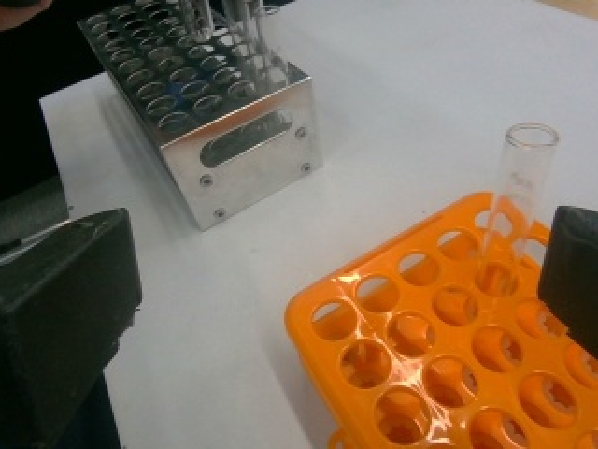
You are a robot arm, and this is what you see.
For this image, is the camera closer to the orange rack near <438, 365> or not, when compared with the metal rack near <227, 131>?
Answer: yes
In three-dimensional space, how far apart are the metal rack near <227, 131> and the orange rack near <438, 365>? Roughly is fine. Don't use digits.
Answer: seventeen centimetres
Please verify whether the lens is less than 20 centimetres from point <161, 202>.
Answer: no
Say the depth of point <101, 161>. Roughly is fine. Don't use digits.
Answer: thirty-five centimetres
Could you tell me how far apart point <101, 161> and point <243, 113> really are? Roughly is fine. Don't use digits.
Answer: eighteen centimetres
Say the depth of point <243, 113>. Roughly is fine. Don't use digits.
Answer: twenty-four centimetres
